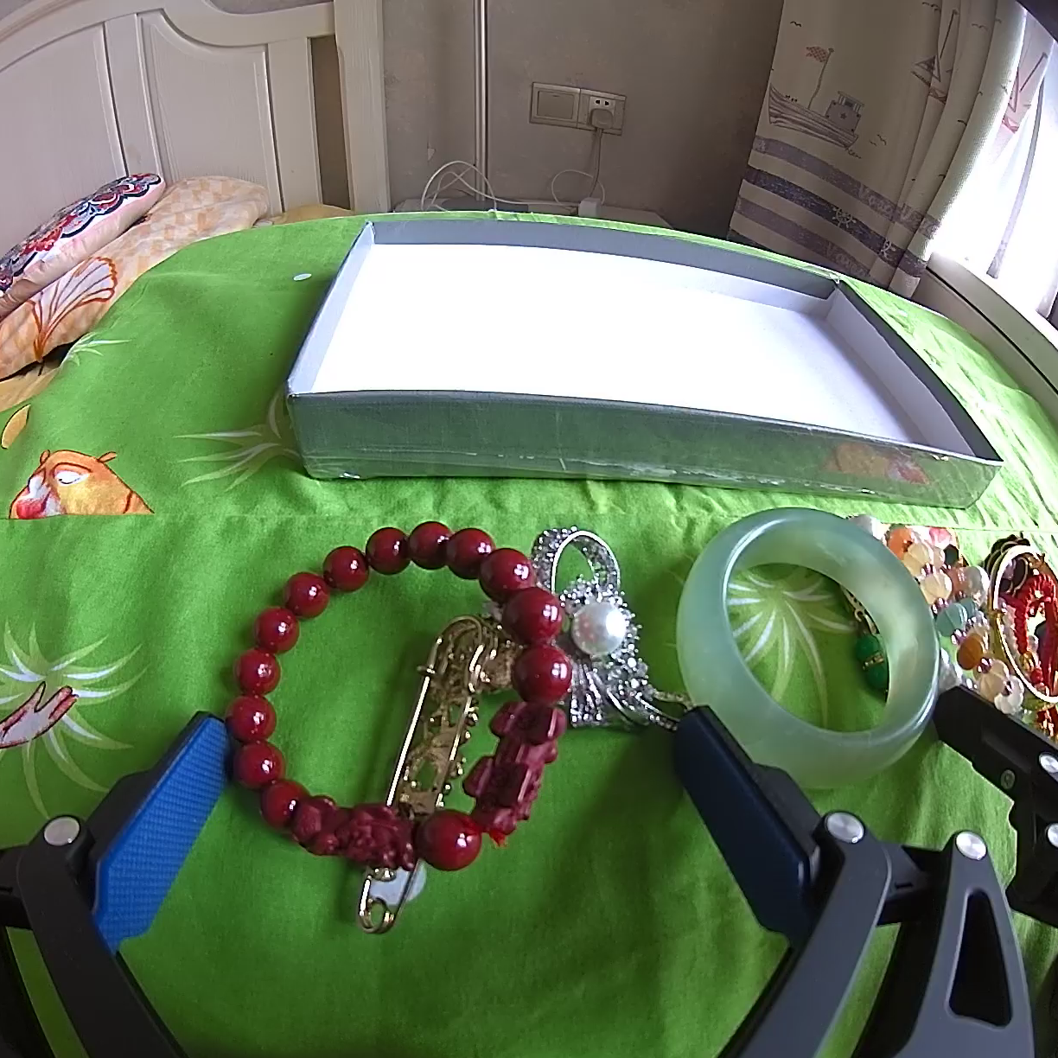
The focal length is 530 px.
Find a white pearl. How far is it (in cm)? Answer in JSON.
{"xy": [601, 626], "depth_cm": 10.8}
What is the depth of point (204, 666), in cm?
12.3
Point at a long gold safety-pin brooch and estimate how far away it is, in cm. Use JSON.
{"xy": [471, 657], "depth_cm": 11.3}
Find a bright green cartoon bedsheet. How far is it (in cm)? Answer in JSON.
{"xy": [595, 958], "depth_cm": 8.4}
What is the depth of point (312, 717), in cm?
11.6
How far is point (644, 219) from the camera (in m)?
0.783
